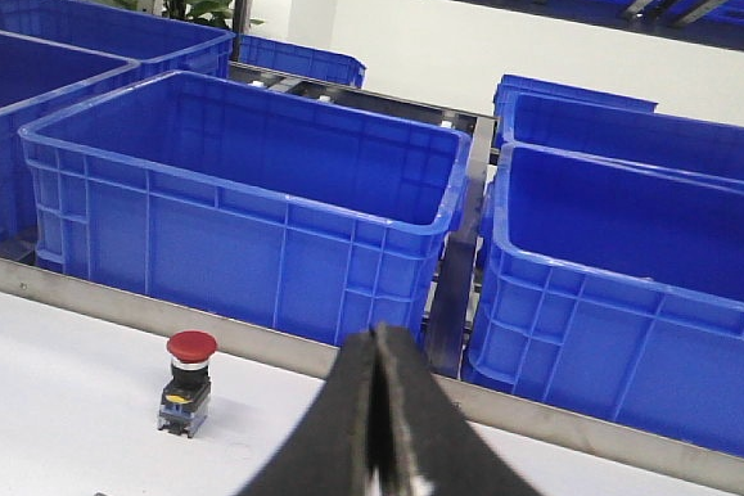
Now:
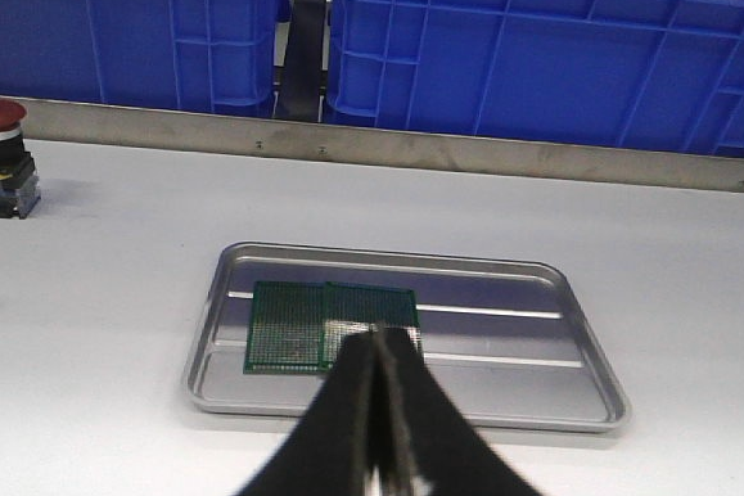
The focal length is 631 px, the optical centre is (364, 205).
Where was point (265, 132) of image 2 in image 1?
hidden
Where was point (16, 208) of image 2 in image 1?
[187, 428]
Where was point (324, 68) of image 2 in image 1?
[468, 317]
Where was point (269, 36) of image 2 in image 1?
[425, 292]
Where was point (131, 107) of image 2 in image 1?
[295, 335]
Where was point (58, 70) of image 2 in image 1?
[244, 295]
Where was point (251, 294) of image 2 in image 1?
out of view
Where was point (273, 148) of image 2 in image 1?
hidden
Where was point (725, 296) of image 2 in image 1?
out of view
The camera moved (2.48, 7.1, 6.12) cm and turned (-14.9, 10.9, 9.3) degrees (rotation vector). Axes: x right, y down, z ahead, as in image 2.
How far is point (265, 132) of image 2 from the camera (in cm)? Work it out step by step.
Same point in image 1: hidden, so can't triangulate
Estimated depth ~ 56.9 cm
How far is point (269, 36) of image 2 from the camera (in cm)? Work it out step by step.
Same point in image 1: (425, 292)
Lens distortion: small
With the camera's turn undone = (425, 292) rotated by (14.9, -10.9, -9.3) degrees = (304, 126)
Parallax in y = 126 - 36 = 90 px
Pixels from centre = 126 - 205 = -79 px
Depth = (focal length * move down - pixels from centre * move ahead) / parallax = (631 * 7.1 - (-79) * 6.12) / 90 = (4480.1 - (-483.48)) / 90 = 4963.58 / 90 = 55.2 cm
